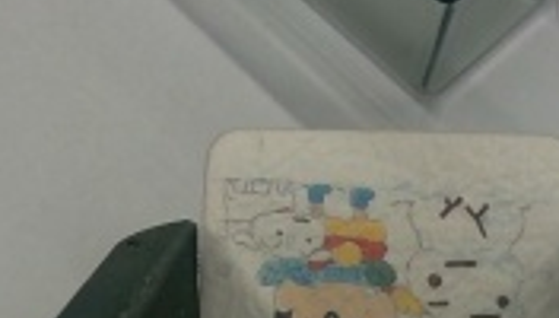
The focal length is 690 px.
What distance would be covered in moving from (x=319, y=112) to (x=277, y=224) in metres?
0.08

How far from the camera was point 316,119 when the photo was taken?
0.17 m

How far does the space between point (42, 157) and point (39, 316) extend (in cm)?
3.8

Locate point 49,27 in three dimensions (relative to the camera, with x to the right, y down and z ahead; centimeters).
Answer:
(-5.8, -3.3, 18.5)

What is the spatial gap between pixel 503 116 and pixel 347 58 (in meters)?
0.04

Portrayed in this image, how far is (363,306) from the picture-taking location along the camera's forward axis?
0.303ft

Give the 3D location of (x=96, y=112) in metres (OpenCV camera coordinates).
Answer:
(-0.044, -0.011, 0.174)

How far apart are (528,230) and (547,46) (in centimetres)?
10.1

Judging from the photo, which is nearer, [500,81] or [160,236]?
[160,236]

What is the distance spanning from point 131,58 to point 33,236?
0.05 m

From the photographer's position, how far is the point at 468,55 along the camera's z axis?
16.6 centimetres

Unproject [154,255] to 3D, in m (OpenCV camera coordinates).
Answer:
(-0.016, 0.012, 0.087)

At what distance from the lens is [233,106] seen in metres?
0.17

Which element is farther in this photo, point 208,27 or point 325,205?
point 208,27

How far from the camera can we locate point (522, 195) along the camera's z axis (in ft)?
0.31

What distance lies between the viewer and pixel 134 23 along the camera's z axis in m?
0.18

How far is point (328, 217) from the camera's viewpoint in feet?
0.32

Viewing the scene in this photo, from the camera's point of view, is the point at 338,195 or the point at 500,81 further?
the point at 500,81

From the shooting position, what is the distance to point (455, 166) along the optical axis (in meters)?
0.10

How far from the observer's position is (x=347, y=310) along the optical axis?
0.303ft

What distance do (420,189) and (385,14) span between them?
2.43 inches
